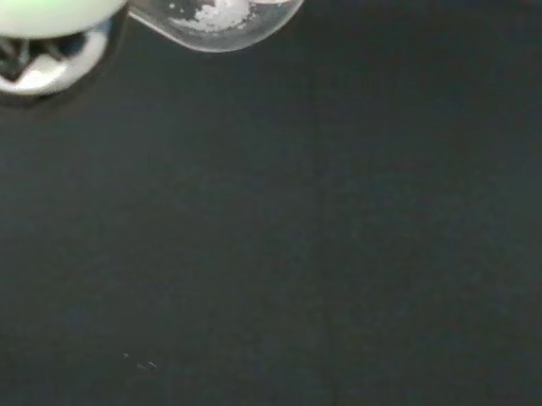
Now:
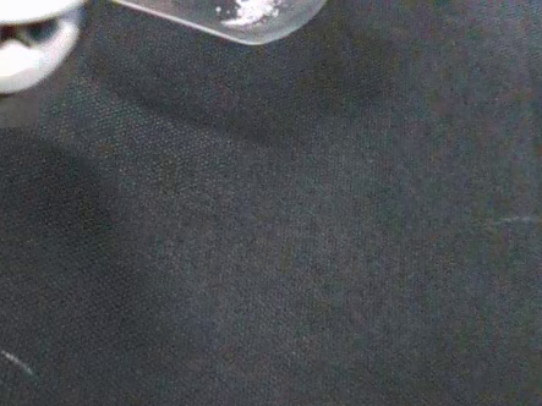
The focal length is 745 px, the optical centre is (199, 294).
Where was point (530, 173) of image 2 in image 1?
[327, 280]
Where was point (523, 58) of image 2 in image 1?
[324, 235]
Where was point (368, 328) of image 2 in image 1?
[269, 341]
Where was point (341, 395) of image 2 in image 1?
[261, 363]
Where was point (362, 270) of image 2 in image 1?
[266, 322]
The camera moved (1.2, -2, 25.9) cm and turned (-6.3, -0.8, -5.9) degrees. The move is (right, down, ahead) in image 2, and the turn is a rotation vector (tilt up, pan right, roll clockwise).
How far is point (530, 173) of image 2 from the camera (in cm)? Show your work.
In image 1: (327, 280)
Lens distortion: small
With the camera's turn undone = (327, 280) rotated by (6.3, 0.8, 5.9) degrees = (344, 212)
Disparity in x = 344 - 530 = -186 px
Pixels from centre = 344 - 199 = 145 px
Depth = (focal length * move right - pixels from centre * move ahead) / disparity = (745 * 1.2 - 145 * 25.9) / (-186) = (894 - 3755.5) / (-186) = -2861.5 / (-186) = 15.4 cm
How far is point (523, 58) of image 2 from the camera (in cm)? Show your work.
In image 1: (324, 235)
Lens distortion: small
With the camera's turn undone = (324, 235) rotated by (6.3, 0.8, 5.9) degrees = (346, 165)
Disparity in x = 346 - 523 = -177 px
Pixels from centre = 346 - 199 = 147 px
Depth = (focal length * move right - pixels from centre * move ahead) / disparity = (745 * 1.2 - 147 * 25.9) / (-177) = (894 - 3807.3) / (-177) = -2913.3 / (-177) = 16.5 cm
